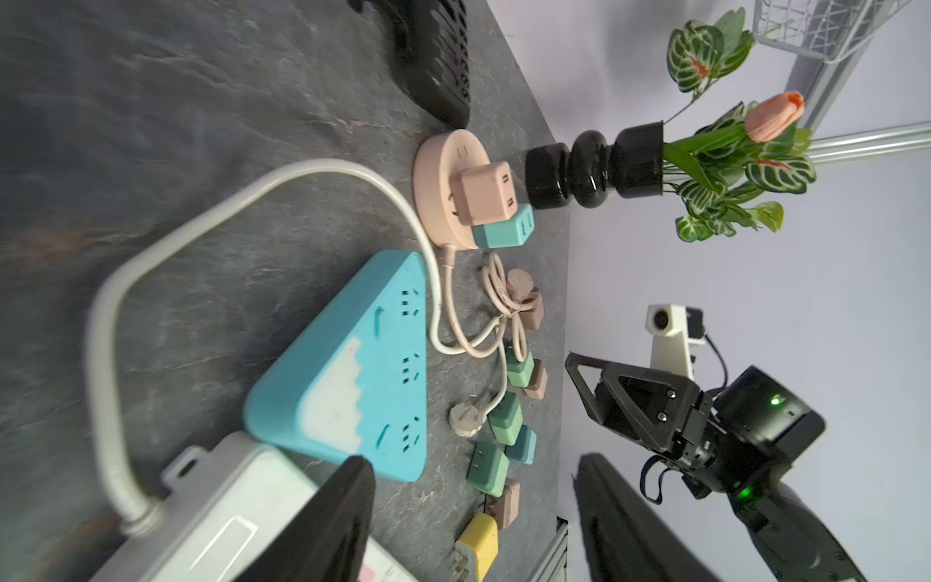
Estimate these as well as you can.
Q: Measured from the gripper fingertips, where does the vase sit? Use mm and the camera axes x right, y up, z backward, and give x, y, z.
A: (175, 199, -352)
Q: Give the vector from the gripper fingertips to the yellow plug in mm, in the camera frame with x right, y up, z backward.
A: (7, -185, -224)
